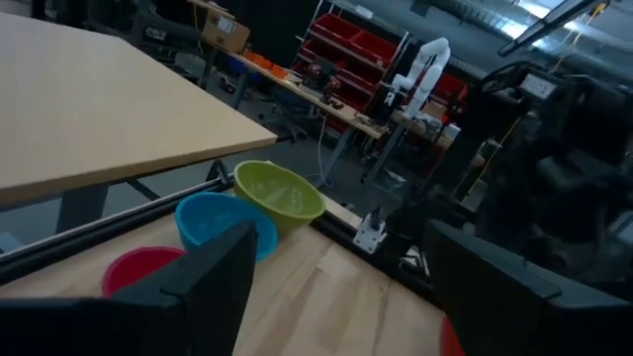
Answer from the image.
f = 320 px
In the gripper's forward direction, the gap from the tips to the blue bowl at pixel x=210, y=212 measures 14.3 in.
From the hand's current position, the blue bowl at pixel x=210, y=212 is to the left.
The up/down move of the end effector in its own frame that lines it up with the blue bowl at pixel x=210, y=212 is 6.5 in down.
